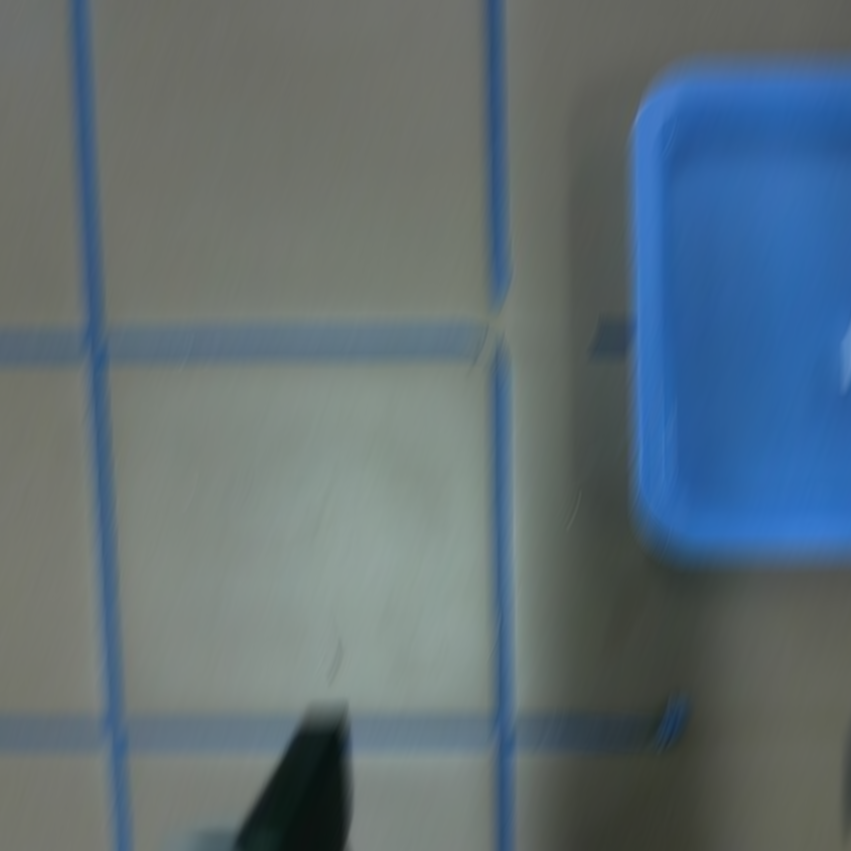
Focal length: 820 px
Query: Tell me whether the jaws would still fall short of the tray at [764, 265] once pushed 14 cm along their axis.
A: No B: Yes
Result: B
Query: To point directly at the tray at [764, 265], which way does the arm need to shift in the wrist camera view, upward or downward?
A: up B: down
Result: A
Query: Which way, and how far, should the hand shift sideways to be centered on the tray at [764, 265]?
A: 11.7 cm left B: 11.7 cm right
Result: B
